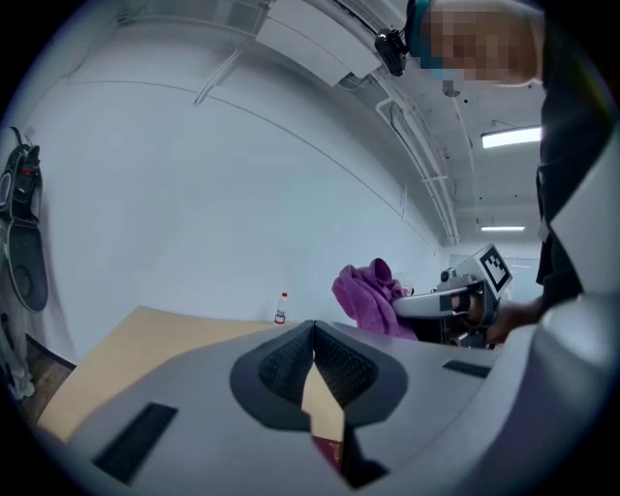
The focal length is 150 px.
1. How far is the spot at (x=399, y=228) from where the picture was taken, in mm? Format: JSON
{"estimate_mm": 1851}
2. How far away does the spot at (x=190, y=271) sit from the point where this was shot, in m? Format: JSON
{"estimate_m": 0.671}
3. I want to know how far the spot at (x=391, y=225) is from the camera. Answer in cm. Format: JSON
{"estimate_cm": 173.5}
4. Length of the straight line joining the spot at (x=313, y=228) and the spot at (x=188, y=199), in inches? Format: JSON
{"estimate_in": 32.8}
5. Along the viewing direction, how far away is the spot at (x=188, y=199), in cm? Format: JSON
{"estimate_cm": 65.6}
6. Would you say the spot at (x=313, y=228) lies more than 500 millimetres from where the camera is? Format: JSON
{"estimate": true}
